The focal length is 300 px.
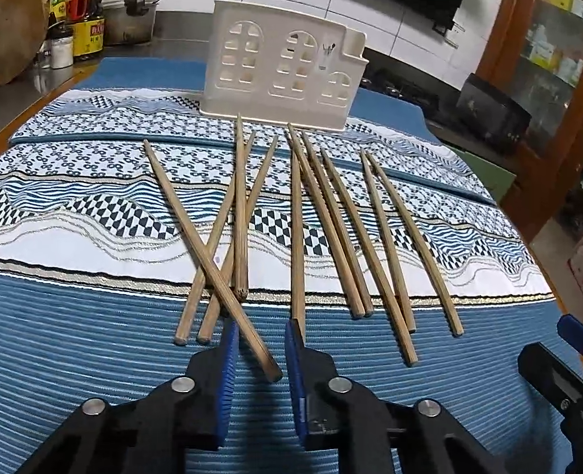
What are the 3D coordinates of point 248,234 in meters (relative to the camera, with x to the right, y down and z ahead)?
(-0.029, -0.002, 0.202)

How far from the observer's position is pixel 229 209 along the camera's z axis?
20.9 centimetres

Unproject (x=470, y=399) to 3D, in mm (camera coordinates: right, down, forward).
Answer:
(125, 106, 151)

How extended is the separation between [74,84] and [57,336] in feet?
1.547

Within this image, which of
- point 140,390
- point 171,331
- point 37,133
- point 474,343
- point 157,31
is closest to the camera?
point 140,390

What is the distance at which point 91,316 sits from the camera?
12.7 centimetres

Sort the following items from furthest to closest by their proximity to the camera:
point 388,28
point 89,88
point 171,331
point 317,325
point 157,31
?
point 388,28
point 157,31
point 89,88
point 317,325
point 171,331

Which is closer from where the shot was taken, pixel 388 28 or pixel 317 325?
pixel 317 325

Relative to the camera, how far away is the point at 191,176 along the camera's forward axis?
0.234 m

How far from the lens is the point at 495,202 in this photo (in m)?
0.386

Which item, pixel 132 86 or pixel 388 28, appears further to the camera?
pixel 388 28

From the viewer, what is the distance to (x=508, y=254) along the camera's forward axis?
0.300 meters

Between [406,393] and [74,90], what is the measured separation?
0.533 m

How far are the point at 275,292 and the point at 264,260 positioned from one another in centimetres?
2.4

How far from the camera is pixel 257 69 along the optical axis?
0.956ft

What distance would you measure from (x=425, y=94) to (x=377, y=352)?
3.589 feet

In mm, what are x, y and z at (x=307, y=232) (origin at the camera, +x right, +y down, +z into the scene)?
(12, -3, 218)

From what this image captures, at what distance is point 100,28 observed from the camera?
1.695 feet

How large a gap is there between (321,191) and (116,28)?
0.901 meters

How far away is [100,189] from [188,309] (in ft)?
0.435

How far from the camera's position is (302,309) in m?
0.164

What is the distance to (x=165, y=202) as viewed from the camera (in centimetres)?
20.3

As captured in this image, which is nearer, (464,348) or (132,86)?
(464,348)
